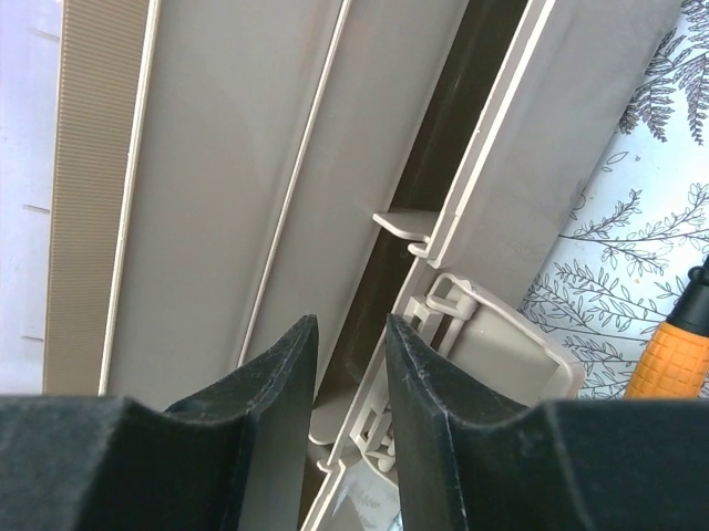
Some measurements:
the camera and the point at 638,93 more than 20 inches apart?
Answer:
No.
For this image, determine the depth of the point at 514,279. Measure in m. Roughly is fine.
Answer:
About 0.19 metres.
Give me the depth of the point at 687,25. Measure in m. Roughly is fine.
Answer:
About 0.18 metres.
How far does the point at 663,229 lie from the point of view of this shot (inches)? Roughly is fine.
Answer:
About 7 inches.
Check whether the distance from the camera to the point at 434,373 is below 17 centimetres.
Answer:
Yes.
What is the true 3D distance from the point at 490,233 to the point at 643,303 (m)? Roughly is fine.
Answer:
About 0.09 metres.
